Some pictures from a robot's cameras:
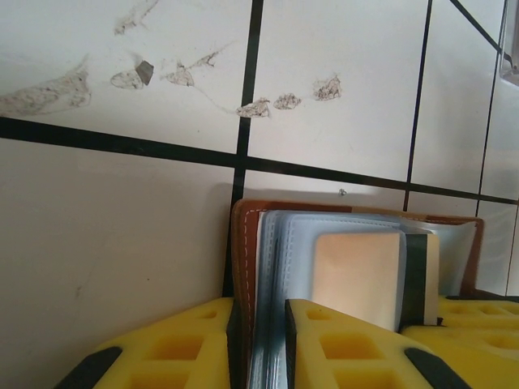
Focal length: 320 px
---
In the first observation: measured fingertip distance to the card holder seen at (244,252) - 2 cm
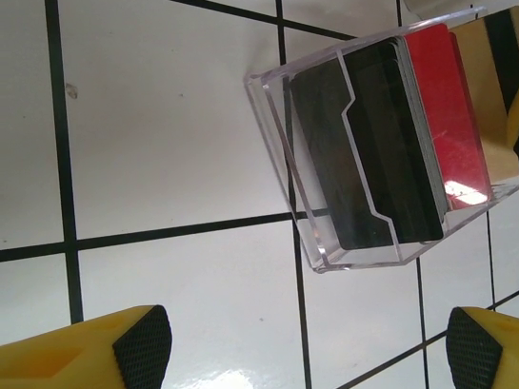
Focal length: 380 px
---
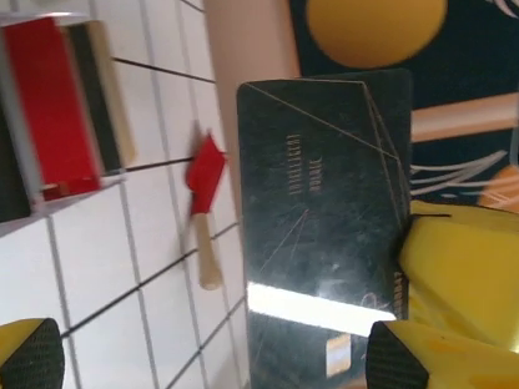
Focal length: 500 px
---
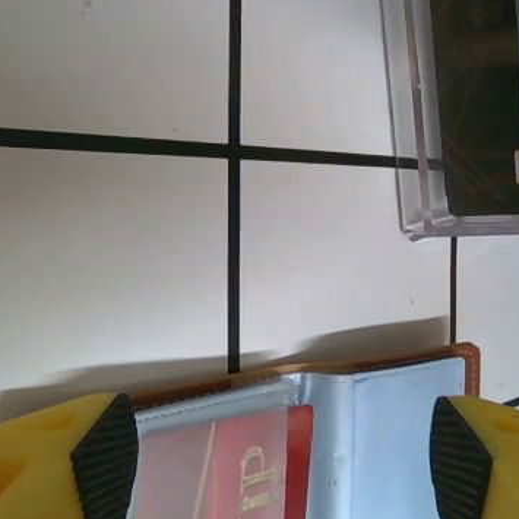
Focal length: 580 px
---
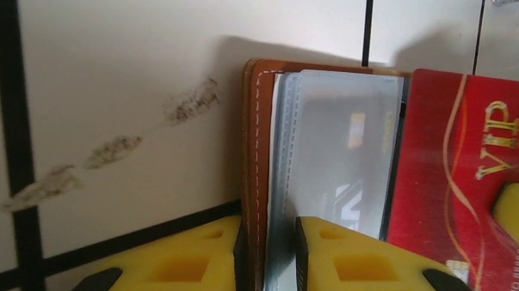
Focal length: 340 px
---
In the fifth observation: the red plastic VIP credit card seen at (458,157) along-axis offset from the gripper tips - 3 cm
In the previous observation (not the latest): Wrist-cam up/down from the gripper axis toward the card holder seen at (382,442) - Down
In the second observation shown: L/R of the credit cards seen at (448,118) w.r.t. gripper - Right
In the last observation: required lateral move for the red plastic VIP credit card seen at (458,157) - Right
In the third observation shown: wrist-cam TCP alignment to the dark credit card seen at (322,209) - 3 cm to the right / 1 cm up
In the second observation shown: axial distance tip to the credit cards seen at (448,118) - 11 cm
